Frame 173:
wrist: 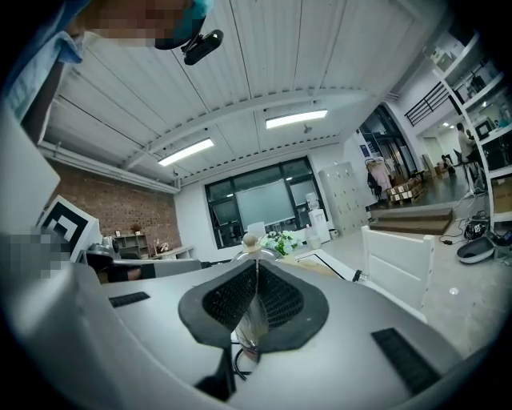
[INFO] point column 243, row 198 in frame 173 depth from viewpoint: 3.76m
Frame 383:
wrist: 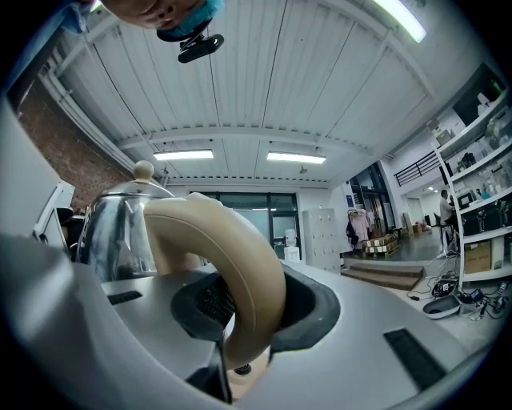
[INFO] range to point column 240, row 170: 3.22m
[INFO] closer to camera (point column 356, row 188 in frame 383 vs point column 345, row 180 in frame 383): point column 345, row 180 in frame 383
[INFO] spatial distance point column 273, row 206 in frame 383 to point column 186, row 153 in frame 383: 2.87m
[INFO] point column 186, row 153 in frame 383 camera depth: 1.85m
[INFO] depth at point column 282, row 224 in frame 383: 3.70m
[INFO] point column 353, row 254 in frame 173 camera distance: 1.66m
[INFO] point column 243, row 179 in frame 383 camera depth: 3.61m
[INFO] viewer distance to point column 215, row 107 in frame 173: 1.59m
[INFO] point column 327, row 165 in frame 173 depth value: 3.31m
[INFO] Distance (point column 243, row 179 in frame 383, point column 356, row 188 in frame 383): 4.84m
